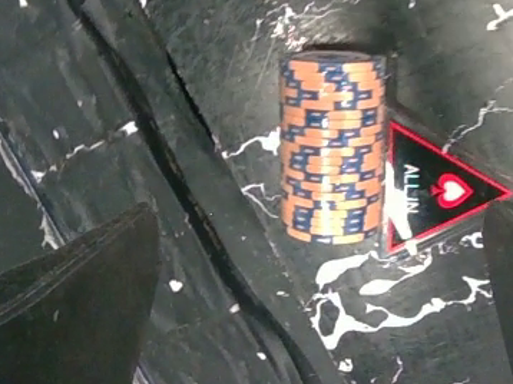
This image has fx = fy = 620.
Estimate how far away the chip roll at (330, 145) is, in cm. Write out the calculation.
Real span ≈ 3.9 cm
Edges: (279, 144), (385, 147)
Span in pixels = √((385 − 279)² + (147 − 144)²) = 106 px
Distance = focal length × real span / span in pixels = 620 × 3.9 / 106 = 22.8 cm
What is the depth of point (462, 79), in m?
0.248
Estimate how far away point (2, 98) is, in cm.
28.7
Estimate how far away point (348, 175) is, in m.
0.225
